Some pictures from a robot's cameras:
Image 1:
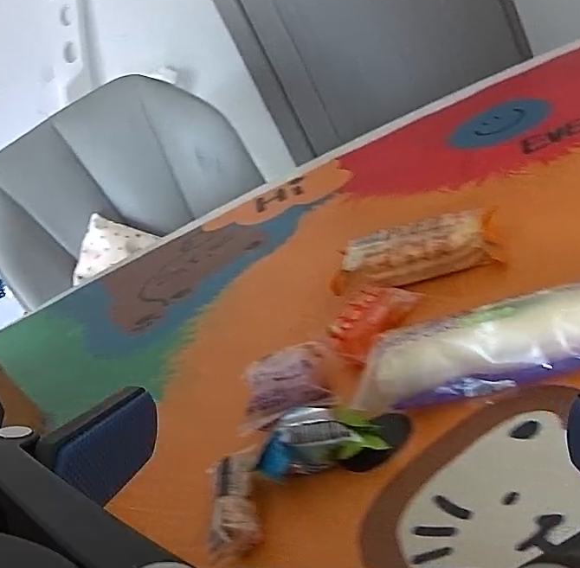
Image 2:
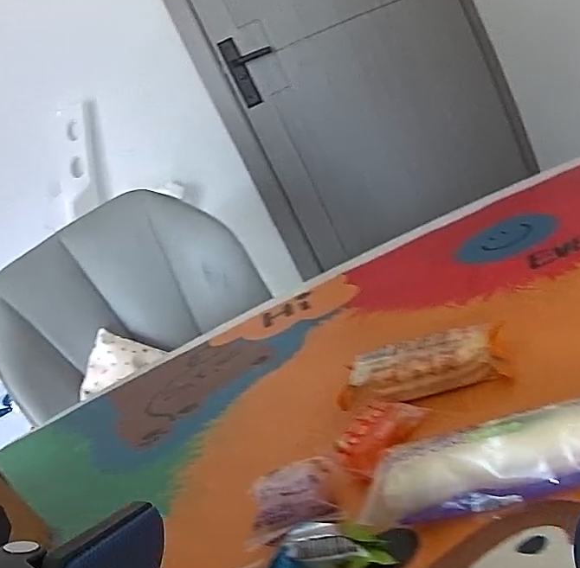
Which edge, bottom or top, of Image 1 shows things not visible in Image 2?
bottom
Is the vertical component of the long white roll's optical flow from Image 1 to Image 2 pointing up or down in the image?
down
